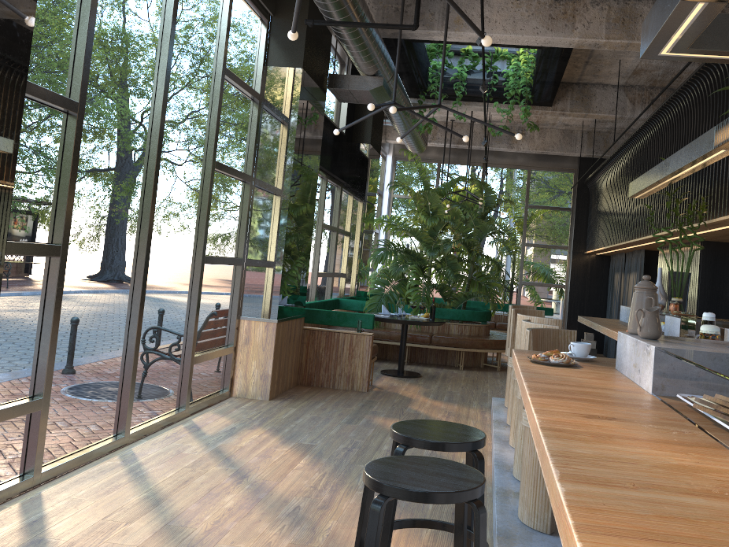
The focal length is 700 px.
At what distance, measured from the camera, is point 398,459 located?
2536mm

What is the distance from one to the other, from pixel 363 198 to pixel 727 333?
7.50m

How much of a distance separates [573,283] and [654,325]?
39.9ft

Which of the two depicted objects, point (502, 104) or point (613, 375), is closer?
point (613, 375)

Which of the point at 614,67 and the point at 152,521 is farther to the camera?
the point at 614,67

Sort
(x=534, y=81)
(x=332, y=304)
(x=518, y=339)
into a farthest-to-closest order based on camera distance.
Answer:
(x=332, y=304) > (x=534, y=81) > (x=518, y=339)

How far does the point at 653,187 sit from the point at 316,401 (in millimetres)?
3814

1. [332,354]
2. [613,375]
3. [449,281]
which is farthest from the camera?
[449,281]

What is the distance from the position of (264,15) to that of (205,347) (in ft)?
10.6

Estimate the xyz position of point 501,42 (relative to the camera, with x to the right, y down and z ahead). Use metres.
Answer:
(1.51, -2.56, 7.52)

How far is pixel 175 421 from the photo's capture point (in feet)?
19.1

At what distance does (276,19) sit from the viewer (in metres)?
6.96

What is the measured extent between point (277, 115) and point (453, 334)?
4.76 m

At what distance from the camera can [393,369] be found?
949 cm

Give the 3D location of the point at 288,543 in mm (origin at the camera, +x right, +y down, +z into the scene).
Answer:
(-360, 1306, 3530)

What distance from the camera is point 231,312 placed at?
6939 millimetres

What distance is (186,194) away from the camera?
569 cm

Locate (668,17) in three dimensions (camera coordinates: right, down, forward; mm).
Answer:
(1038, -874, 2266)

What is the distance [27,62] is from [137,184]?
1913 millimetres

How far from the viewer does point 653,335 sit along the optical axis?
95.6 inches

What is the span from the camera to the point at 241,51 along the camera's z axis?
648cm

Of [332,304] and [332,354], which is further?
[332,304]

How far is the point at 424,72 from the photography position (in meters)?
9.58
